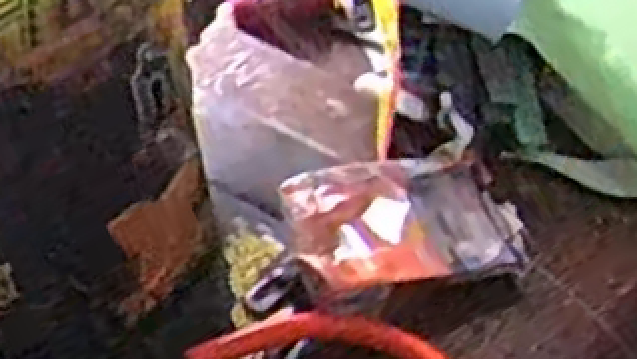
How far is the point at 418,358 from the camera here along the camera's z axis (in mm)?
438

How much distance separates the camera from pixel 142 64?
1.215 feet

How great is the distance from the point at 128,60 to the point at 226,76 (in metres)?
0.190

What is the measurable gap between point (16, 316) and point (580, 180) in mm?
241

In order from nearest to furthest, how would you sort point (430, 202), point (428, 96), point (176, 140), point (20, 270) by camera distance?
point (176, 140), point (20, 270), point (430, 202), point (428, 96)

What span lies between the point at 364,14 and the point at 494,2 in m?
0.131

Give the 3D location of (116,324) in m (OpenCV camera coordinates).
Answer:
(-0.070, 0.050, 0.428)

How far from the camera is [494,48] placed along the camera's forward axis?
524 mm

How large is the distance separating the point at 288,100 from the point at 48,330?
0.544ft

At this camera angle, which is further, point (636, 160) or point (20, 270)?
point (636, 160)

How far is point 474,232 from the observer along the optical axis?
476 mm

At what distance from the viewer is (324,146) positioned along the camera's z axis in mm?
519

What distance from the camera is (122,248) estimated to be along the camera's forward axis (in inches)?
16.54

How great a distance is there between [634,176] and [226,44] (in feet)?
0.648

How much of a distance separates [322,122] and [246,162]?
43 mm

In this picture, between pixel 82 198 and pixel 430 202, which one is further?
pixel 430 202

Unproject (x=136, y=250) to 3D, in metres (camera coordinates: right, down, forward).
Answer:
(-0.063, 0.025, 0.427)

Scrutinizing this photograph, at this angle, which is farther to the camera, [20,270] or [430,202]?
[430,202]

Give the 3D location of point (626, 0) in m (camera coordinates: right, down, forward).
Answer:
(0.128, -0.075, 0.504)

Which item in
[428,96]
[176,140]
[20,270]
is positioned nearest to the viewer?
[176,140]

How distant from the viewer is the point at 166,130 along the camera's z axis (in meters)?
0.383

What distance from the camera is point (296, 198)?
1.523ft

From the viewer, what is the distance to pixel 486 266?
0.463 meters
